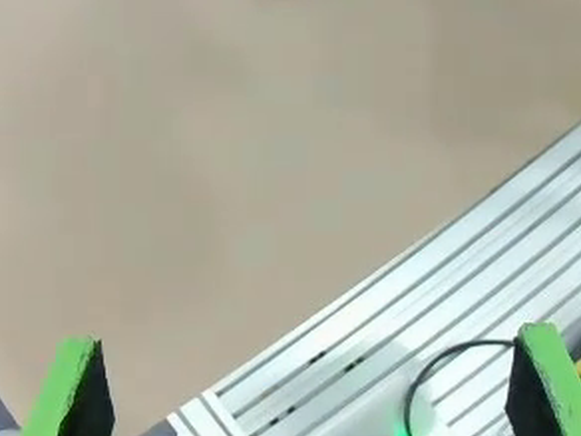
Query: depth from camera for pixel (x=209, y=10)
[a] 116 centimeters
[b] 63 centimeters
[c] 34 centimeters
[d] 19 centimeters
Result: b
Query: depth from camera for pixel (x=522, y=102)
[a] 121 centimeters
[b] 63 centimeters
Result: b
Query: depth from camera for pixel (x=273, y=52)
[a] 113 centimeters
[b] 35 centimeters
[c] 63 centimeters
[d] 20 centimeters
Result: c
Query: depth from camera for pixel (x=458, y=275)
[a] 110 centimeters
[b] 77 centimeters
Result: b
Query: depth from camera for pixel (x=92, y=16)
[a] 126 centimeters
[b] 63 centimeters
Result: b
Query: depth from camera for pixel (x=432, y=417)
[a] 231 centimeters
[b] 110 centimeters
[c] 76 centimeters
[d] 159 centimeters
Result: c
